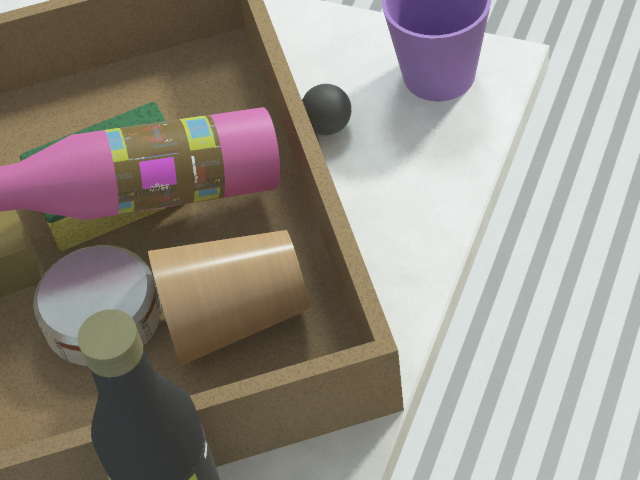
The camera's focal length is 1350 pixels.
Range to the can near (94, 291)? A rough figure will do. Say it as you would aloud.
Thirty-seven inches
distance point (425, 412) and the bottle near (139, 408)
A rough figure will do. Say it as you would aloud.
Fifty inches
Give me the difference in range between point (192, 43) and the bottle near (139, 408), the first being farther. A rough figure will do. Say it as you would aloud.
Sixteen inches
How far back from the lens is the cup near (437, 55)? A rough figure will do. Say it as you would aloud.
Forty inches
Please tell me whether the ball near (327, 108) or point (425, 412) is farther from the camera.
Point (425, 412)
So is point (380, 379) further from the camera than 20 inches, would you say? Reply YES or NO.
YES
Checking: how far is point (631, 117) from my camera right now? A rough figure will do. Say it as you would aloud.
Eighty-nine inches
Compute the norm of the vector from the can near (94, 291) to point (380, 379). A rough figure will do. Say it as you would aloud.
Eight inches
